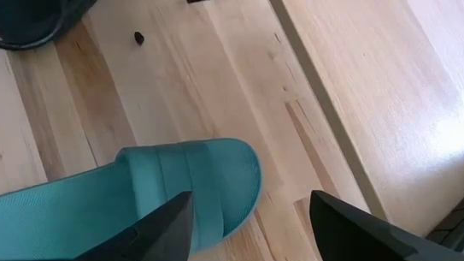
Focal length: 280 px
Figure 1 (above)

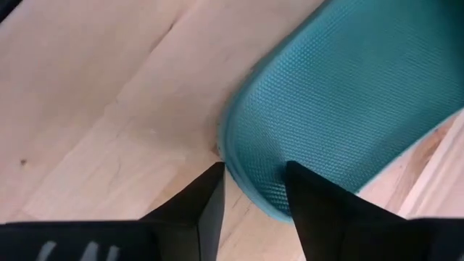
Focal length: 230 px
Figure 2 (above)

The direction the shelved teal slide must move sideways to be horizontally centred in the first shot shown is right.
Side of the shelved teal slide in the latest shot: right.
